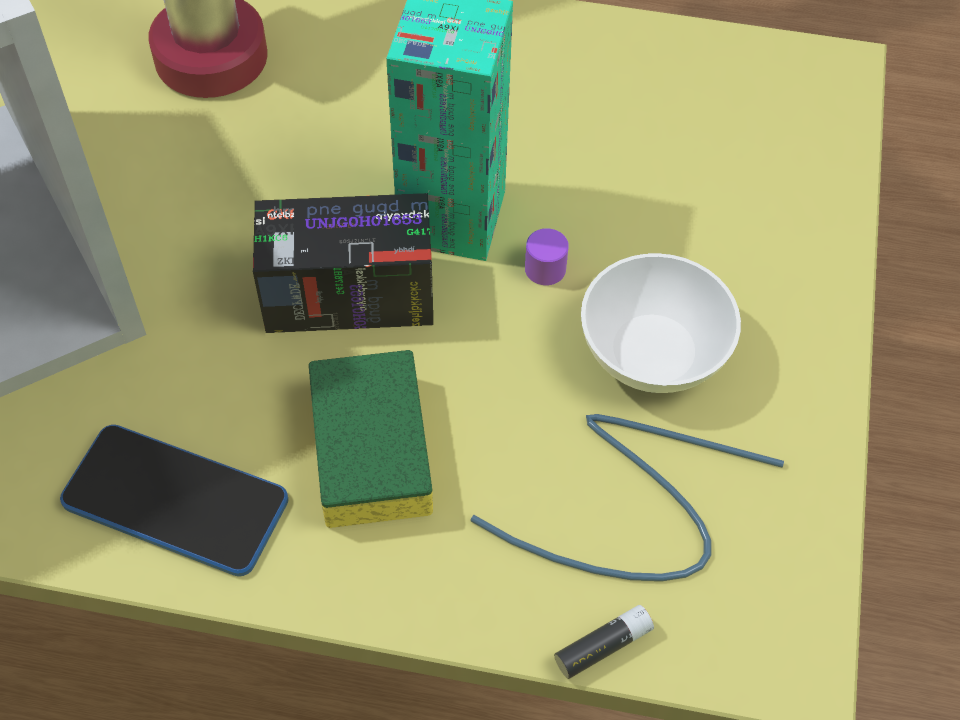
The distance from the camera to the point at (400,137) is 96.3 centimetres.
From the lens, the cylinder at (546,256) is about 102.6 centimetres away.
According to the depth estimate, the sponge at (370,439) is 93.4 centimetres from the camera.
